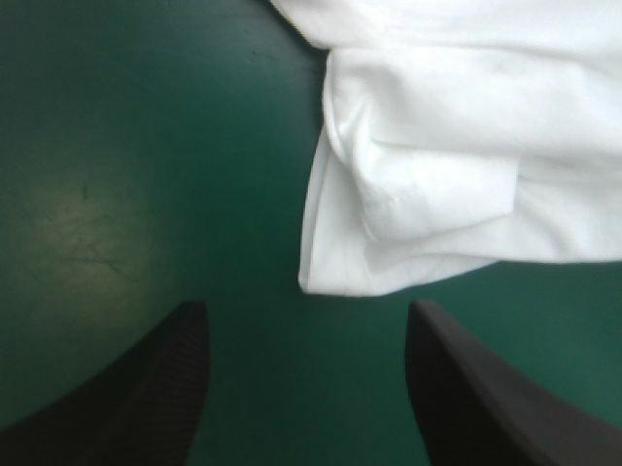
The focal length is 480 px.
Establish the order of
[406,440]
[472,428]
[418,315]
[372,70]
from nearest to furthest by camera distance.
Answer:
[472,428] < [418,315] < [372,70] < [406,440]

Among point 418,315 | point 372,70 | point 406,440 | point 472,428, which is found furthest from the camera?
point 406,440

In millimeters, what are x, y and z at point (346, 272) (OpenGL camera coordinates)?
(14, -22, -168)

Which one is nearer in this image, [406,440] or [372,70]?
[372,70]

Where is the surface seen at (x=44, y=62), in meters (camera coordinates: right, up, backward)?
(-0.083, 0.046, -0.154)

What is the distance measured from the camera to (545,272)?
17.8 centimetres

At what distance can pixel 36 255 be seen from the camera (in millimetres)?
166

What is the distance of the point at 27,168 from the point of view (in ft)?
0.523

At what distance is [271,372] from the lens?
7.09 inches

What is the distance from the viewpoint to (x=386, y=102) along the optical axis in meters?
0.150

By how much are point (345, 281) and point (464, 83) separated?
75 millimetres

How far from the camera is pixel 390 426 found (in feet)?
0.619

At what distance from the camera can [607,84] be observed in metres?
0.154

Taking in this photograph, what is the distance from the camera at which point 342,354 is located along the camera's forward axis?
18.1 cm

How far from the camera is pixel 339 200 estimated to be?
0.540 feet

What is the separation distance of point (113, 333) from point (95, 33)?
4.02 inches

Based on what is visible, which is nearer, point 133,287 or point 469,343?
point 469,343

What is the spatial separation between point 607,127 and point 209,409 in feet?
0.556

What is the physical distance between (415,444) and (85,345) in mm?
131

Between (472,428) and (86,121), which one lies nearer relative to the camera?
(472,428)

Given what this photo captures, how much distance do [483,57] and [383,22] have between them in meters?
0.033

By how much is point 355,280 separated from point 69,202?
0.330 feet

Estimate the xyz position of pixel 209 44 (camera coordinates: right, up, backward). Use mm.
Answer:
(-31, 53, -155)
